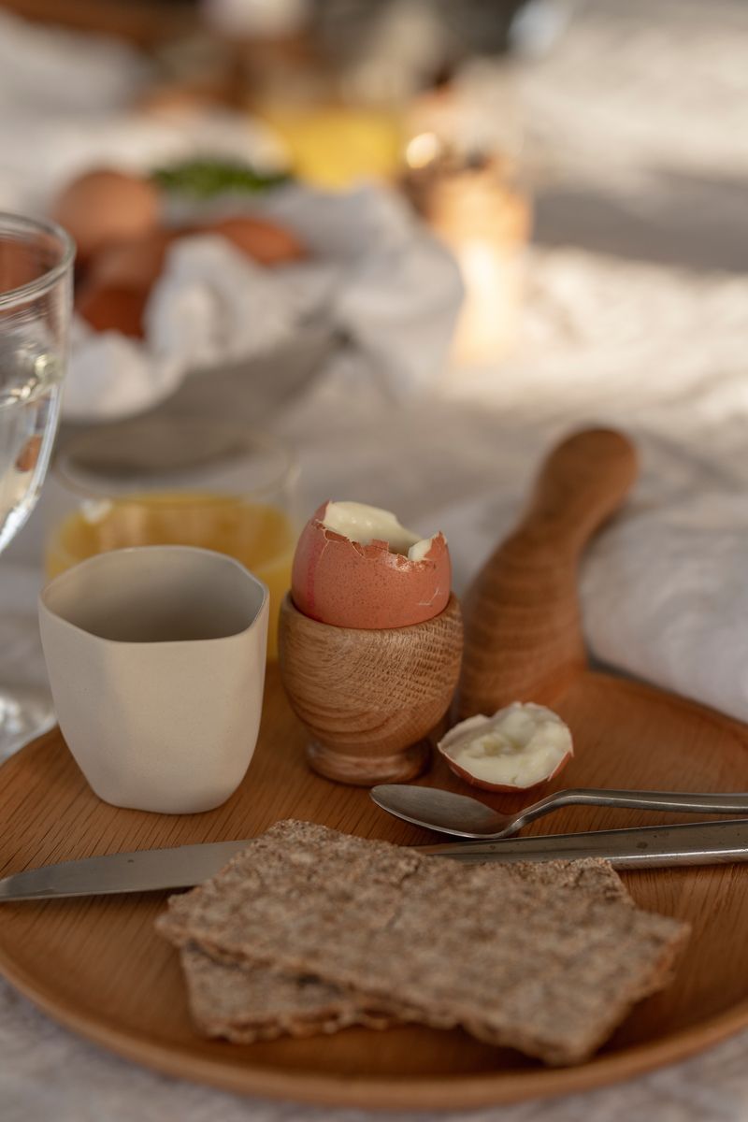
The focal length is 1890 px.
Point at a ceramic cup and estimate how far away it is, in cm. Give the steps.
Location: (158, 673)
Endpoints: (142, 548), (176, 812)
Apparent span = √((176 - 142)² + (812 - 548)²) = 266 px
Actual span ≈ 7.0 cm
Distance = focal length × actual span / apparent span = 1890 × 7.0 / 266 = 49.7 cm
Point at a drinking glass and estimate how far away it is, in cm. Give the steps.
Location: (178, 496)
Endpoints: (51, 481), (294, 510)
Apparent span = √((294 - 51)² + (510 - 481)²) = 245 px
Actual span ≈ 7.8 cm
Distance = focal length × actual span / apparent span = 1890 × 7.8 / 245 = 60.2 cm
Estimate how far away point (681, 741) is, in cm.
54.3
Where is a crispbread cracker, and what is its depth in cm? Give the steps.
Location: (437, 933)
Endpoints: (172, 898), (665, 974)
Apparent span = √((665 - 172)² + (974 - 898)²) = 499 px
Actual span ≈ 11.5 cm
Distance = focal length × actual span / apparent span = 1890 × 11.5 / 499 = 43.6 cm
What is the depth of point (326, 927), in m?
0.43
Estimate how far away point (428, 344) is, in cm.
79.5
